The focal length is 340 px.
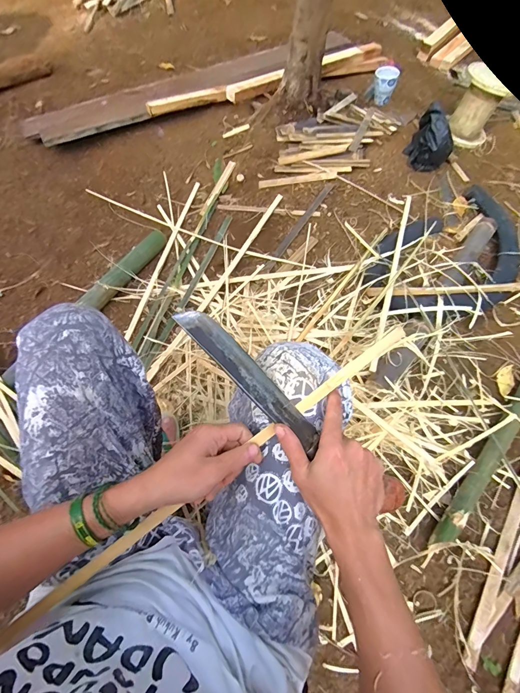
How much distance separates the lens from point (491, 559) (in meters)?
0.706

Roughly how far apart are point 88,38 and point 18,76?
0.463m

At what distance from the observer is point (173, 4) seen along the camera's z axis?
188.2cm

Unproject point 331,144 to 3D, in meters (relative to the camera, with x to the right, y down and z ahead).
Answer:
(0.235, -0.666, 1.127)

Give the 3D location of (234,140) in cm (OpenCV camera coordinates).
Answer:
(-9.3, -74.2, 123.1)

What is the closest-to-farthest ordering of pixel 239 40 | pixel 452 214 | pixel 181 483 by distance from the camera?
1. pixel 181 483
2. pixel 452 214
3. pixel 239 40

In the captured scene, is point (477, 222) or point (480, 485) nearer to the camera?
point (480, 485)

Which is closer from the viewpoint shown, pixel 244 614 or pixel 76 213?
pixel 244 614

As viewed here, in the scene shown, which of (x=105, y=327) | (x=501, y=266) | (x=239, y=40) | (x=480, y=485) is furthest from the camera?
(x=239, y=40)

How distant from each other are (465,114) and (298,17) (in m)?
0.751

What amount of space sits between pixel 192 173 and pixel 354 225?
586 mm

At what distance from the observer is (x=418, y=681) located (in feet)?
0.941

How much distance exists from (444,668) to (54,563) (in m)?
0.733

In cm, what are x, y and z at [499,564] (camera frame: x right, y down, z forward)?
(49.3, 44.8, 70.5)

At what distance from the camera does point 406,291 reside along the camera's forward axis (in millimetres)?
926

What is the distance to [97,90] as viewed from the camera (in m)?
1.526

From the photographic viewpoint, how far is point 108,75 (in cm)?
155.9

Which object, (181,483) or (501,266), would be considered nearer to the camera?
(181,483)

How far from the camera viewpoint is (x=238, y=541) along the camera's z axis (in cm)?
42.1

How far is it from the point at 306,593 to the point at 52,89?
2.033m

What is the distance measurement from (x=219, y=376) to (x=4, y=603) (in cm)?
57.9

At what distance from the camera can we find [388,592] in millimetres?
323

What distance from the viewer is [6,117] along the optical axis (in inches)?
55.99
